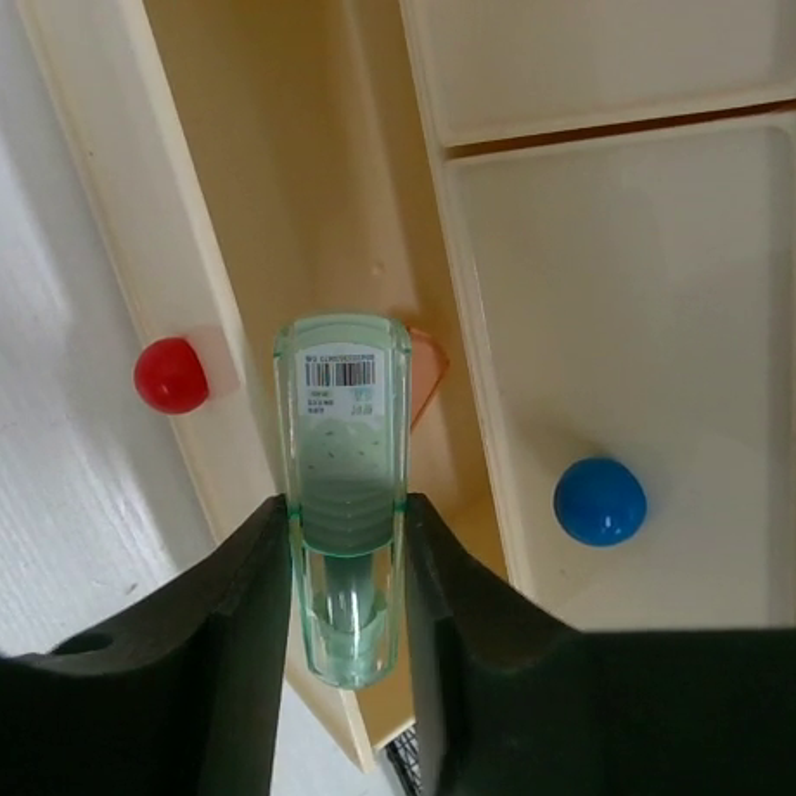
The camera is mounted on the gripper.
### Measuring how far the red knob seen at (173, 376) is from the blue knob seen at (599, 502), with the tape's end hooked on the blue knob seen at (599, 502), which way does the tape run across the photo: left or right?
left

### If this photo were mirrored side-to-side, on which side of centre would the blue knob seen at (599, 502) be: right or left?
left

